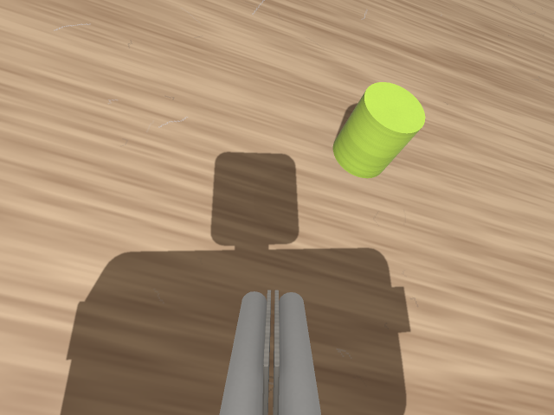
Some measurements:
Between the cylinder @ <377, 130> and the point at <112, 406>, the lens is nearest to the point at <112, 406>.
The estimated depth of the point at <463, 256> from the camera is 0.201 metres.
The camera's distance to the point at <500, 290> comes out to 0.196 metres.
Straight-line distance, the point at <475, 293> to the cylinder @ <377, 130>: 0.098 metres.
As for the point at <450, 2> and the point at <63, 258>, the farther away is the point at <450, 2>.
Comparing the point at <142, 347> with the point at <475, 293>, the nearer to the camera is the point at <142, 347>.
The direct distance between the point at <450, 2> and the point at <463, 256> works out to 0.254 metres.
